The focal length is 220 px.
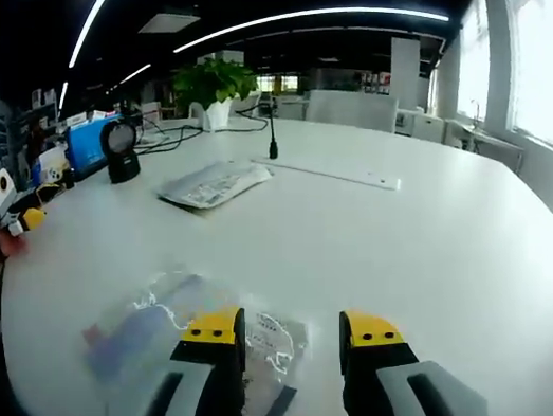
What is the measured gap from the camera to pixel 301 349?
126 mm

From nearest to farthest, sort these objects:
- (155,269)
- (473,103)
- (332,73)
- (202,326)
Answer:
(202,326), (155,269), (473,103), (332,73)

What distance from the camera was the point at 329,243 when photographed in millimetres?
224

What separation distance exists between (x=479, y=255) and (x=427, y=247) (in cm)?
7.4

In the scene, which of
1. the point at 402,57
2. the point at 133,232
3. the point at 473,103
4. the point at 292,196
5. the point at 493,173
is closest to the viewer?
the point at 133,232

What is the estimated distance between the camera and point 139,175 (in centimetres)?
44.0

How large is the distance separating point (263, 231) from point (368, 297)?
132 mm

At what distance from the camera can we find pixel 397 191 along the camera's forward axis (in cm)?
32.5

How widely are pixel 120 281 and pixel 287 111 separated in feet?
14.190

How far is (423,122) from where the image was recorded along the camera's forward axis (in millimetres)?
2143

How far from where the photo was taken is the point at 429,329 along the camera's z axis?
0.122 m

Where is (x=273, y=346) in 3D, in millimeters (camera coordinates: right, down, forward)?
(-5, 92, 129)

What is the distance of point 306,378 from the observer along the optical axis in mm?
108

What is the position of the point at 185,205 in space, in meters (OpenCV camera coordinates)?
(-0.131, -0.003, 0.305)

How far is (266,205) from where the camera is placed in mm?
297

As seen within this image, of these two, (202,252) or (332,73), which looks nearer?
(202,252)

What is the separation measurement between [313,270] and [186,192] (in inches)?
8.68

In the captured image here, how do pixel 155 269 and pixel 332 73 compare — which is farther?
pixel 332 73

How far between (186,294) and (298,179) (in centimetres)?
26.2

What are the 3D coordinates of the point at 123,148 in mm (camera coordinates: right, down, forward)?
(-340, -125, 394)

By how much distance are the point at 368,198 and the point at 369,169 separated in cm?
13.1

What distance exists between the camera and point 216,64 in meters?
0.713

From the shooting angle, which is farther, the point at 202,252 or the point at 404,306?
the point at 202,252
